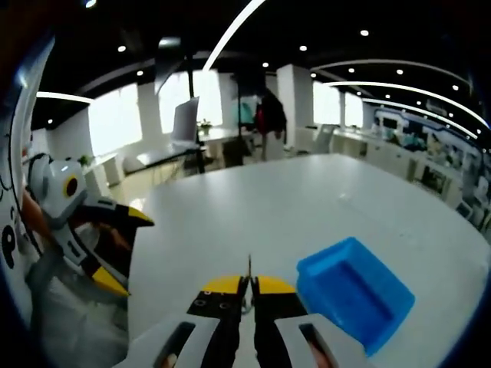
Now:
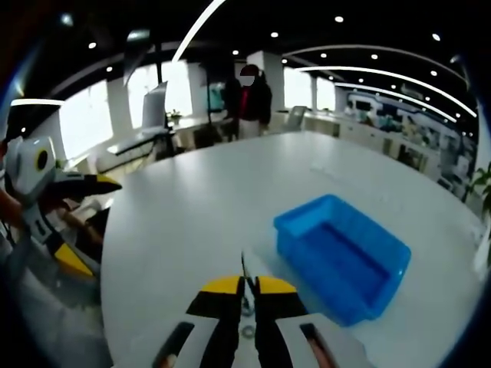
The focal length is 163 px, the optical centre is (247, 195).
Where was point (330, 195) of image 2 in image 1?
[351, 239]
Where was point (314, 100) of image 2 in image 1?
[342, 116]
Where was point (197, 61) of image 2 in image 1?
[228, 72]
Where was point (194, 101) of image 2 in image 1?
[224, 112]
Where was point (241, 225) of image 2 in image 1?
[265, 257]
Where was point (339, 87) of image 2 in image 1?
[367, 103]
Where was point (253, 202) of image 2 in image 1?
[279, 234]
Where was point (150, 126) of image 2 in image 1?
[181, 138]
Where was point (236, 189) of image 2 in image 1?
[263, 218]
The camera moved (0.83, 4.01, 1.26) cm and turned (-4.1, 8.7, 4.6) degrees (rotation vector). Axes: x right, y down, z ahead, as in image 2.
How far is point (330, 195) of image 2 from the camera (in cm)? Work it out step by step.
In image 1: (351, 239)
Lens distortion: too large to triangulate
Estimated depth ≈ 23.6 cm
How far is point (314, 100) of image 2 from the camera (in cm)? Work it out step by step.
In image 1: (342, 116)
Lens distortion: too large to triangulate
Estimated depth ≈ 438.9 cm
